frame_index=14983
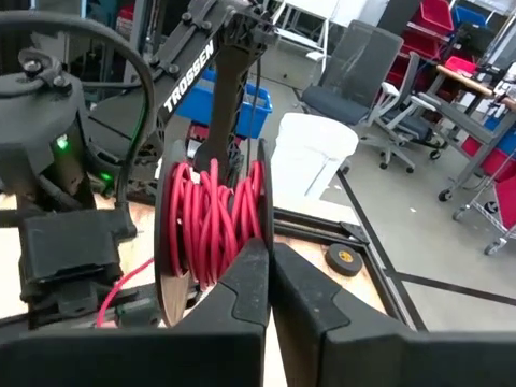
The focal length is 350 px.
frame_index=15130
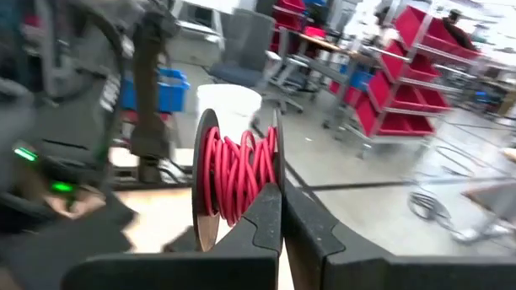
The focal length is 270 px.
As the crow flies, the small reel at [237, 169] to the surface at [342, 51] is 3.6m.
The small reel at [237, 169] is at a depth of 0.1m.
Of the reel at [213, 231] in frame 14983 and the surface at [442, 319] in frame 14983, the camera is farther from the surface at [442, 319] in frame 14983.
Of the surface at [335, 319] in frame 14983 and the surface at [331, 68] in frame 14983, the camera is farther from the surface at [331, 68] in frame 14983.
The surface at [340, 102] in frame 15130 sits 3.5m from the camera.
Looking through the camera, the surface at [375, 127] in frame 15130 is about 3.0m away.
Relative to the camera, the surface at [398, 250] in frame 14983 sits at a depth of 2.4m.
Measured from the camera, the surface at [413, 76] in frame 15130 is 2.8m away.
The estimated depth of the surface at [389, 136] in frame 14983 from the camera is 3.9m.
